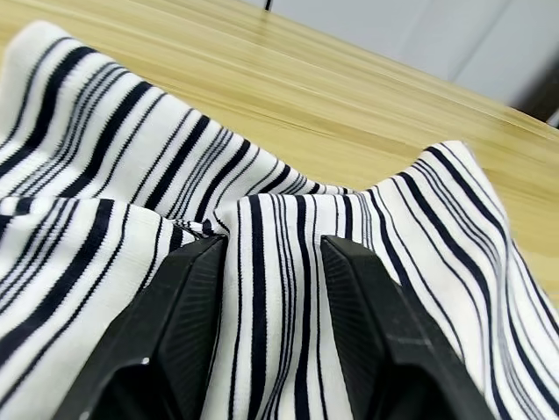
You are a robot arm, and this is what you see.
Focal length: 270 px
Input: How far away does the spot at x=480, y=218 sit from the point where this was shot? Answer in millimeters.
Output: 115 millimeters
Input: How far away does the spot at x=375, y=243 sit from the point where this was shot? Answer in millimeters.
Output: 118 millimeters
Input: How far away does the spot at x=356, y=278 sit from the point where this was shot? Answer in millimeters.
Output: 64 millimeters
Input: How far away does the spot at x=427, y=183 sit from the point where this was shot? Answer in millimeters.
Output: 127 millimeters
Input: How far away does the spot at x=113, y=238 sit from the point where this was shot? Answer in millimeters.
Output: 85 millimeters
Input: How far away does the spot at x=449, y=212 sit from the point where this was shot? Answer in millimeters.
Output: 119 millimeters
